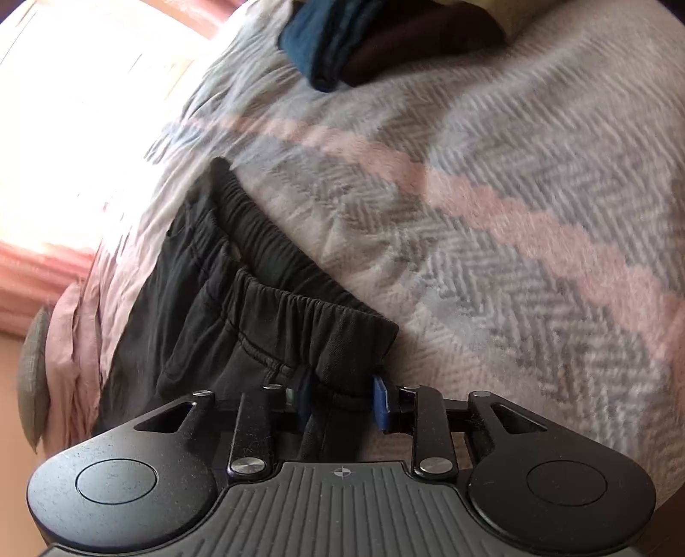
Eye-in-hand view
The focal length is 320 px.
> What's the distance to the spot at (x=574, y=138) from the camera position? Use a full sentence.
From the viewpoint of this photo, the spot at (x=574, y=138) is 10.8 cm away.
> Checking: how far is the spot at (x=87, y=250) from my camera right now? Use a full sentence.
The spot at (x=87, y=250) lies at roughly 140.7 cm from the camera.
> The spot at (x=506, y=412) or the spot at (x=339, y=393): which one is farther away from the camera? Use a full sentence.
Between the spot at (x=339, y=393) and the spot at (x=506, y=412), the one that lies farther from the camera is the spot at (x=339, y=393).
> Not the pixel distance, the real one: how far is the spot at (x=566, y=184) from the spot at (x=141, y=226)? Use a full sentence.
Measured in 3D, the distance from the spot at (x=566, y=184) to the spot at (x=141, y=226) is 81.7 cm.
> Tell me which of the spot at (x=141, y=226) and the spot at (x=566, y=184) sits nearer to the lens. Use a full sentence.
In this photo, of the spot at (x=141, y=226) and the spot at (x=566, y=184), the one closer to the camera is the spot at (x=566, y=184).
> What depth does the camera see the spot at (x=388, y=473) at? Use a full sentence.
Judging by eye, the spot at (x=388, y=473) is 5.6 cm from the camera.
